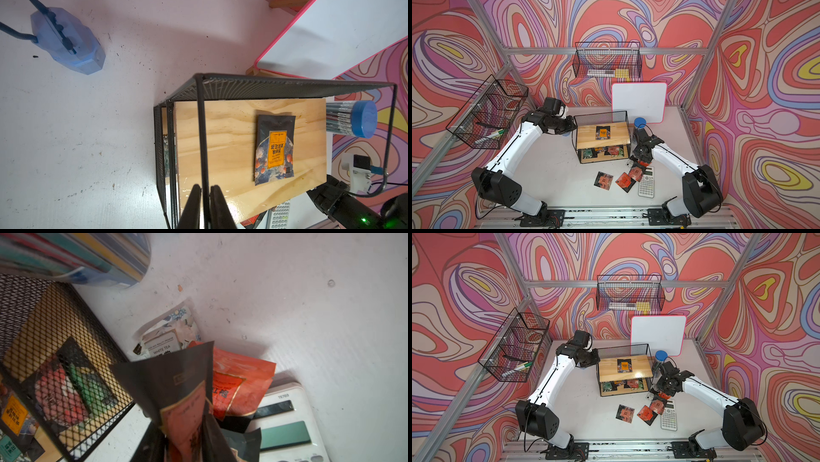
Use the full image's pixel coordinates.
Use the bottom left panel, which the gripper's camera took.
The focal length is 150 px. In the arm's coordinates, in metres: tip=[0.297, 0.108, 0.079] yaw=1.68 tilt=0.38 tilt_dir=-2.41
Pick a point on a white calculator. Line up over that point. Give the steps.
White calculator: pixel (288, 424)
Where the gripper would land: (202, 378)
Error right in the picture ≈ 0.080 m
Error up in the picture ≈ -0.030 m
Picture right, in the arm's axes = (cos(yaw), sin(yaw)) = (cos(1.68), sin(1.68)) = (-0.109, 0.994)
Picture up, in the arm's axes = (-sin(yaw), cos(yaw)) = (-0.994, -0.109)
Move = error right × picture right + error up × picture up = 0.080 × (-0.109, 0.994) + (-0.030) × (-0.994, -0.109) = (0.021, 0.083) m
Goal = tip + move = (0.297, 0.108) + (0.021, 0.083) = (0.318, 0.191) m
Distance to move = √(0.021² + 0.083²) = 0.086 m
Lined up before moving (within 0.02 m)? 0.086 ≥ 0.02, so no
